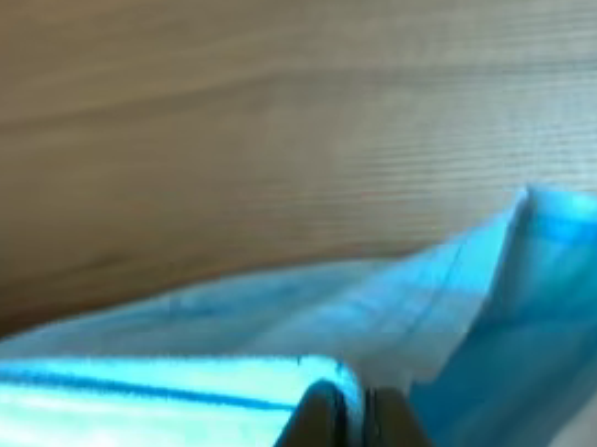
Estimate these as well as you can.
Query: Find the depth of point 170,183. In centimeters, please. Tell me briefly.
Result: The range from the camera to point 170,183 is 43.0 centimeters.
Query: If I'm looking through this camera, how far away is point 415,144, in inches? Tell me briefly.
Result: From the lens, point 415,144 is about 14.4 inches away.
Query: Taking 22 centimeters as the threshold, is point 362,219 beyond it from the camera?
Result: Yep
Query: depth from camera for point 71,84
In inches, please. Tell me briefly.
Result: The camera is separated from point 71,84 by 18.2 inches.
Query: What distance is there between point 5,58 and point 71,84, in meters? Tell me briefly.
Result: Point 71,84 lies at a distance from point 5,58 of about 0.062 meters.
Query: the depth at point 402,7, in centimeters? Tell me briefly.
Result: Along the camera's viewing axis, point 402,7 is 36.8 centimeters out.
